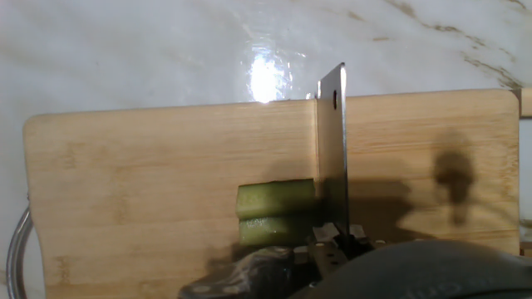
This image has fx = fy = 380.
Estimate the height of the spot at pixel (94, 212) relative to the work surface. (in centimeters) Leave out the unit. 1.7
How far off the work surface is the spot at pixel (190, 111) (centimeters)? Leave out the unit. 1.8
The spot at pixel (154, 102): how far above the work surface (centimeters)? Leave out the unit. 0.0
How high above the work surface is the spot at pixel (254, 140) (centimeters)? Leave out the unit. 1.8
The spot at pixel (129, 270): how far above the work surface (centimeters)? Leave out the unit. 1.6
